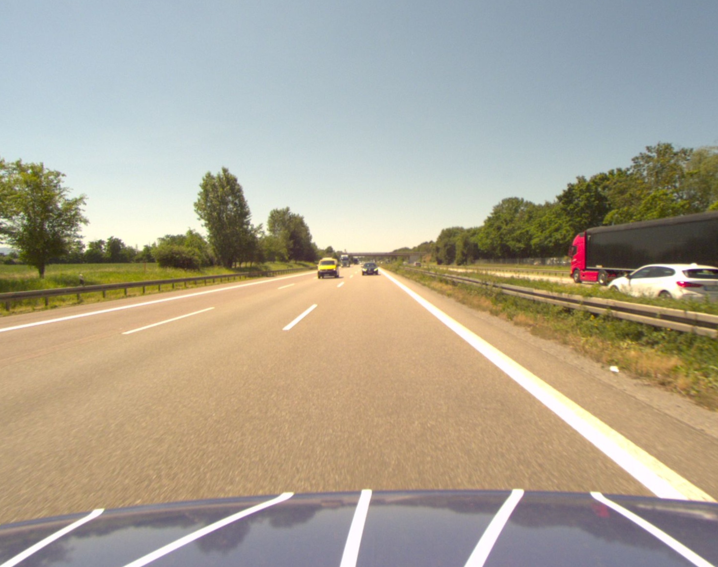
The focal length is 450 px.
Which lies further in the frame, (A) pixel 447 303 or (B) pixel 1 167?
(B) pixel 1 167

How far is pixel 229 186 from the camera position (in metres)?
56.1

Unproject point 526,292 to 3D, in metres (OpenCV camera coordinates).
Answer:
(4.67, 0.24, 12.32)

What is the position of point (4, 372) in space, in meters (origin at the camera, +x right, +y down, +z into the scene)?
(-5.84, 1.47, 7.56)

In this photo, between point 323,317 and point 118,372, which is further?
point 323,317

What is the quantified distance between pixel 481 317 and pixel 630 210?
55315 millimetres

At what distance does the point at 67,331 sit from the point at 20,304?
9991 millimetres

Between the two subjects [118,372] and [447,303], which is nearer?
[118,372]

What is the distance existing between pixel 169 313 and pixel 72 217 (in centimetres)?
1656

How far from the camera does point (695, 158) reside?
5272cm

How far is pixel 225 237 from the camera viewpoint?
56.7m

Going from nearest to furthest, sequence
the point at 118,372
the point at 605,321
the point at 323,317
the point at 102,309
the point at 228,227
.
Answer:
the point at 118,372, the point at 605,321, the point at 323,317, the point at 102,309, the point at 228,227

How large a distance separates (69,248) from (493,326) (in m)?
28.2

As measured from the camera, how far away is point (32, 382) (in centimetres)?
684

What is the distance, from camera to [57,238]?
2726cm

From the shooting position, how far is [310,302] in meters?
18.4

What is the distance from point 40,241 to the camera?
25947mm

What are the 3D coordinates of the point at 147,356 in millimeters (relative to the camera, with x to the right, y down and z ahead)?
(-3988, 1362, 8599)

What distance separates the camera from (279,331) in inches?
432

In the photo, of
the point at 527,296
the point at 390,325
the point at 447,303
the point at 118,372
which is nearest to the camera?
the point at 118,372

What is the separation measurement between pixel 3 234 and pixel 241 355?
21402mm

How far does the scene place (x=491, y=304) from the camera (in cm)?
1395

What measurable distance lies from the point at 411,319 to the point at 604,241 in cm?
2415
